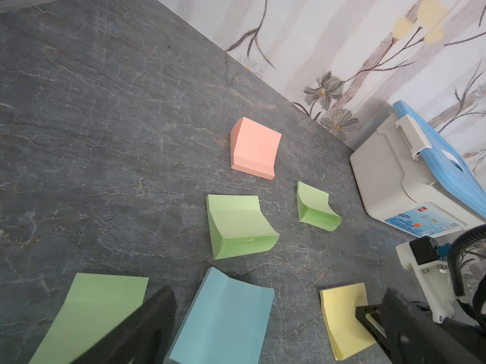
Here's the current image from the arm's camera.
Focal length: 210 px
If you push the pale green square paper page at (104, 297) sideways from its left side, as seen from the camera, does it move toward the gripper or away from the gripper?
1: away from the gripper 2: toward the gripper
2: toward the gripper
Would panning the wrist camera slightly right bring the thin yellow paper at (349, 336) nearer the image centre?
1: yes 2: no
1: yes
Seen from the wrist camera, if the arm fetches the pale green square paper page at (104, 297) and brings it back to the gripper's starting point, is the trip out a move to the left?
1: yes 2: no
1: yes
